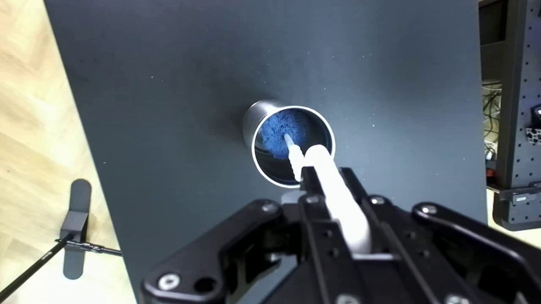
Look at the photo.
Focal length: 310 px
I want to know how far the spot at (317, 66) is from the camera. 0.523 metres.
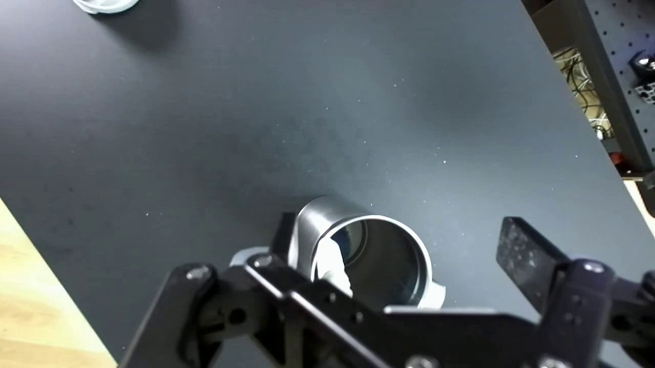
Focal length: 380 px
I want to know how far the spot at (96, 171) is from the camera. 0.450 metres.
